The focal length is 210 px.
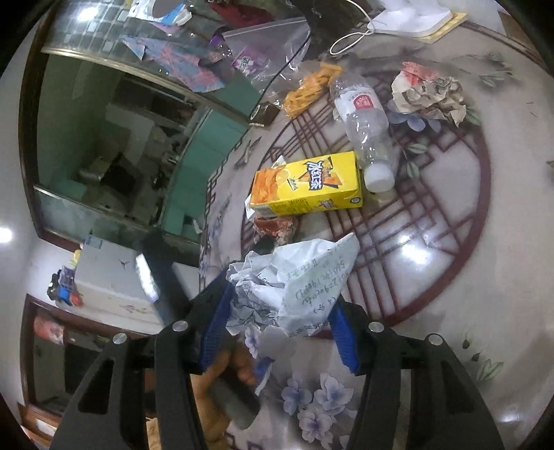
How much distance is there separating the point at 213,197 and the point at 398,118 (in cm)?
58.6

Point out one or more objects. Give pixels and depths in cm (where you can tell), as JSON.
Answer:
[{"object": "table", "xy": [485, 277]}, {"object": "yellow carton", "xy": [308, 187], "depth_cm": 22.7}, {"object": "crumpled paper", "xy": [294, 287], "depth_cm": 9.4}, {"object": "clear bottle", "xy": [364, 128]}]

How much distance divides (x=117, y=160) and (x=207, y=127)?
4.369ft

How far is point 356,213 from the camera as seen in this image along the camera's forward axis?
23.2 centimetres

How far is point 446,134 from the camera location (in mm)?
155

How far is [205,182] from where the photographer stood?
109.48 inches

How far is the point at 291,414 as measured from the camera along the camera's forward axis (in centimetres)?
19.9

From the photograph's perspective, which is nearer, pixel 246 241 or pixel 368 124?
pixel 368 124

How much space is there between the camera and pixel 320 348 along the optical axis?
0.21 m

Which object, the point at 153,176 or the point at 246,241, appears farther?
the point at 153,176

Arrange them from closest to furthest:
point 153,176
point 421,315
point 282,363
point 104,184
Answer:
point 421,315, point 282,363, point 104,184, point 153,176

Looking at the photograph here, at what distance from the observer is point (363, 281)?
7.90 inches

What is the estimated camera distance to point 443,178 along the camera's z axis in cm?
15.5

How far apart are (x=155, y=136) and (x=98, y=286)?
2484 millimetres

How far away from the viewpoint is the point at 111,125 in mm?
2244

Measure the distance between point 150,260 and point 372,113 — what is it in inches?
10.43

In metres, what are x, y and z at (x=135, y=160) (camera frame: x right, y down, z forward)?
(-2.407, -1.238, 2.872)

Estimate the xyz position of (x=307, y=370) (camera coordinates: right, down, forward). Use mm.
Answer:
(35, 161, 212)
